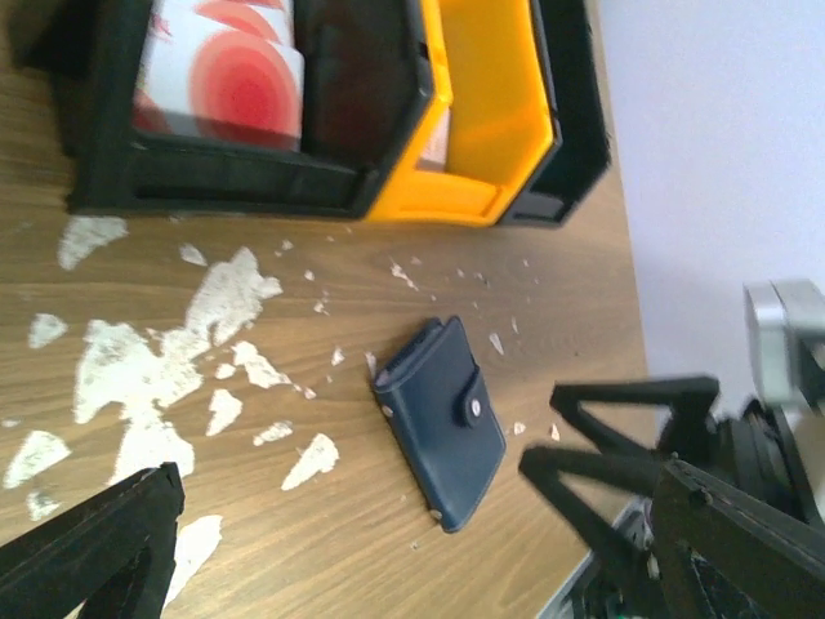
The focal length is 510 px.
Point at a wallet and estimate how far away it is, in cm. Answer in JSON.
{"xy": [438, 419], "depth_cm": 28.2}
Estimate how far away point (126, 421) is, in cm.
17.2
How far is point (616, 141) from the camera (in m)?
0.741
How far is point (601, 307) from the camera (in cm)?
57.2
